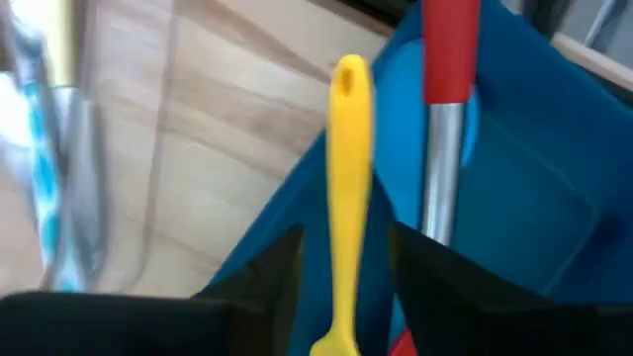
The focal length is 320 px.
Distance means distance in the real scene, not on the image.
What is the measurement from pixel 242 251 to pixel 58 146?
0.403 feet

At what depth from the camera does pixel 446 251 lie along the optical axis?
80mm

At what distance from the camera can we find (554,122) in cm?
17.8

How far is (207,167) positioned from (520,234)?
0.204m

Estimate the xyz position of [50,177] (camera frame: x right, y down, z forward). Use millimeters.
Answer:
(-150, -1, 179)

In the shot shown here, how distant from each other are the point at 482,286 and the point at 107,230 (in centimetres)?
20.5

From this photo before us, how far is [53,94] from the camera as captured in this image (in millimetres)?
184

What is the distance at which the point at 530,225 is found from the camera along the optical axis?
20.6cm

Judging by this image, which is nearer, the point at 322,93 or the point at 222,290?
the point at 222,290

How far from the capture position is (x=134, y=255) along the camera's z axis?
0.640ft

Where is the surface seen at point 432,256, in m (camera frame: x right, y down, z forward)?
(0.028, 0.018, 0.077)

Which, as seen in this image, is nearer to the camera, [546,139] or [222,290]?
[222,290]

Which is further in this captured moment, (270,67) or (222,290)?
(270,67)

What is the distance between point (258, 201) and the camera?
0.650ft

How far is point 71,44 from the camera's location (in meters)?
0.181

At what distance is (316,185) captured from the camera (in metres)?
0.193

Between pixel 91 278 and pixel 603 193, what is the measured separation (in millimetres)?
318

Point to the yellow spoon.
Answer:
[348,148]
